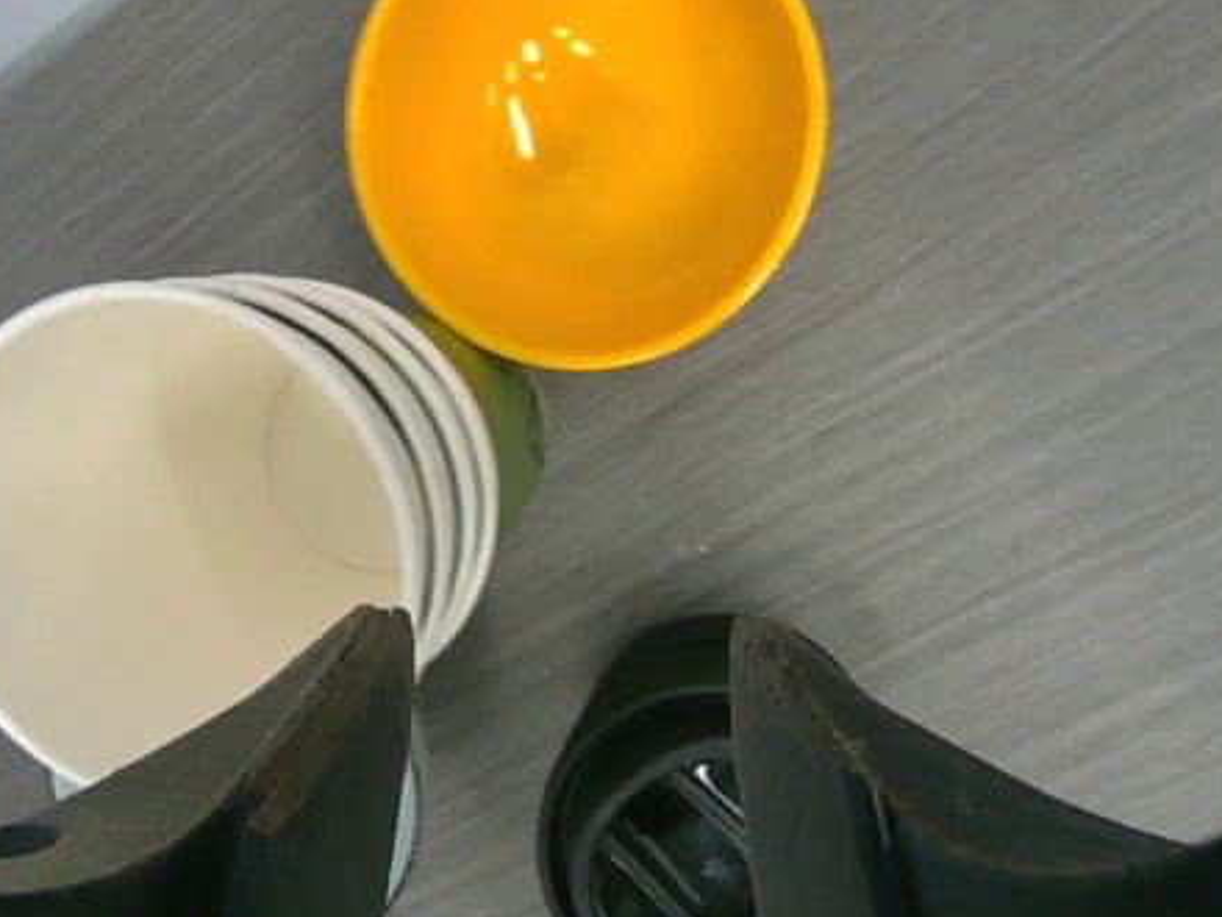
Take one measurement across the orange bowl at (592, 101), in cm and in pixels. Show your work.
Physical size ≈ 11.2 cm
Opposite edges: (348, 118), (826, 118)
Size in the image = 826 - 348 = 478 px
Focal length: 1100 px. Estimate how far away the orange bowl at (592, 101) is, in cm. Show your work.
Distance = focal length * physical size / size in the image = 1100 * 11.2 / 478 = 25.8 cm
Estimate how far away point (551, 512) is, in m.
0.328
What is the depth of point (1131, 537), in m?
0.297
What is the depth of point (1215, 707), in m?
0.301
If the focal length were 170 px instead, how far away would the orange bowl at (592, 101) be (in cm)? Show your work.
Distance = focal length * physical size / size in the image = 170 * 11.2 / 478 = 4.0 cm
